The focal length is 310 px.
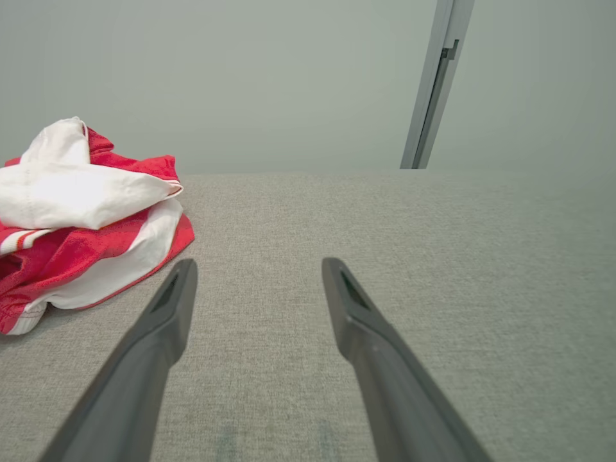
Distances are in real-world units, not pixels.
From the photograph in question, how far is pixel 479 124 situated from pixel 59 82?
0.873 m

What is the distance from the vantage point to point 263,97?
632 millimetres

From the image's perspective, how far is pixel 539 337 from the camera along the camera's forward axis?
20.7 cm

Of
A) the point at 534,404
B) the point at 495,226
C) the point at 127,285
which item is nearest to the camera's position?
the point at 534,404

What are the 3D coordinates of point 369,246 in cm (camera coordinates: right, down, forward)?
(5.1, 1.4, 27.4)

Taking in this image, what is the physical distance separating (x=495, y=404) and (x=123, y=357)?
0.618 ft

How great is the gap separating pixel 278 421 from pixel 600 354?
0.650 feet

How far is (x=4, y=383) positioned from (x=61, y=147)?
156 mm

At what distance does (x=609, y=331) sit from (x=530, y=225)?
12.4 centimetres

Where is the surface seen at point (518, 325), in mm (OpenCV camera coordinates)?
(135, 61, 214)

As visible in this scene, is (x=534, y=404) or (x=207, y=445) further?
(x=534, y=404)

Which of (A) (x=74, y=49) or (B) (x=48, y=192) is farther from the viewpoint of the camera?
(A) (x=74, y=49)

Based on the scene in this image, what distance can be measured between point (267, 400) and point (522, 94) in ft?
2.642

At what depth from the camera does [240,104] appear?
0.632m

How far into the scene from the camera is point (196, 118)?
63.3cm

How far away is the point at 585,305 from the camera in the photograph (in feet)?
0.760

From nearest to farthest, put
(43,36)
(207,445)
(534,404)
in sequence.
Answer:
(207,445)
(534,404)
(43,36)

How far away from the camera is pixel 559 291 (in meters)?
0.241

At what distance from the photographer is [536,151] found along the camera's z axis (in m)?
0.778

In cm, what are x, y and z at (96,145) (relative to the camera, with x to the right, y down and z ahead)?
(-19.1, -7.8, 26.4)

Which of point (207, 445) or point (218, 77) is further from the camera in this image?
point (218, 77)

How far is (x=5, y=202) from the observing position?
0.162 meters

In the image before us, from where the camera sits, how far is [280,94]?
0.633 meters
